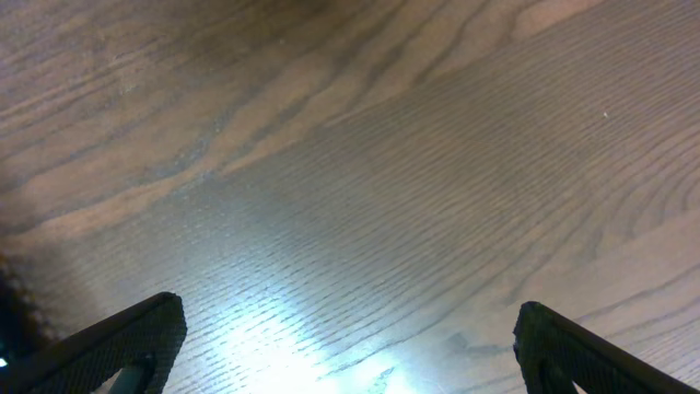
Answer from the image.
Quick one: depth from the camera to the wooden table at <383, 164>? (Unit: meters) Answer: 0.244 meters
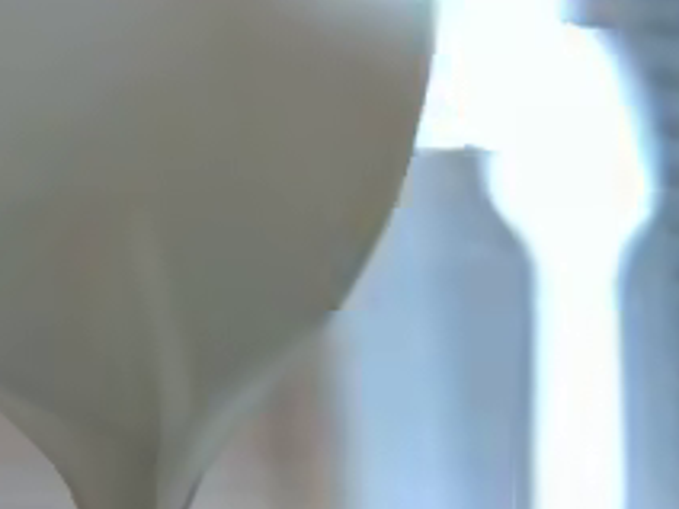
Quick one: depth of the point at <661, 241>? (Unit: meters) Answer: 0.322 meters
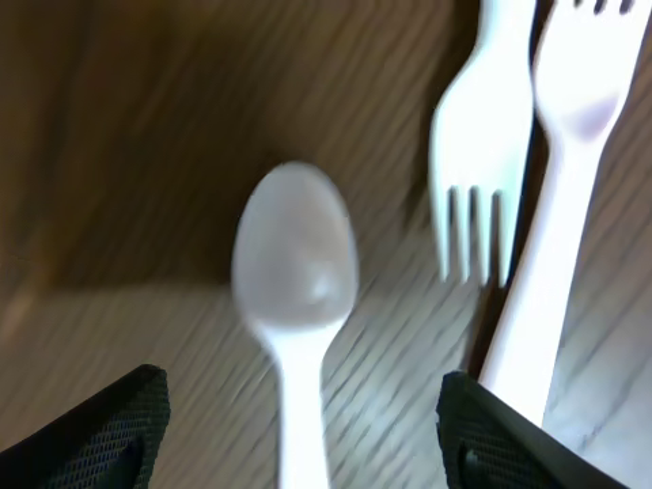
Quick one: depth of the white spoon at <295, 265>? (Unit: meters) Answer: 0.126 meters
